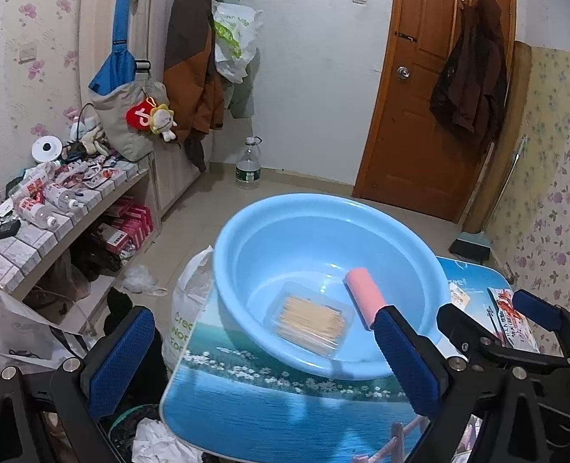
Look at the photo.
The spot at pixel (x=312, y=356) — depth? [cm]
16.8 cm

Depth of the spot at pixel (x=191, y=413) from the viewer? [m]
0.190 m

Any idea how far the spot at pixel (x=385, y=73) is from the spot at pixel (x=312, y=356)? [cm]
156.2 cm

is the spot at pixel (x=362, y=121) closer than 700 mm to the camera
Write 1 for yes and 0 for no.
0

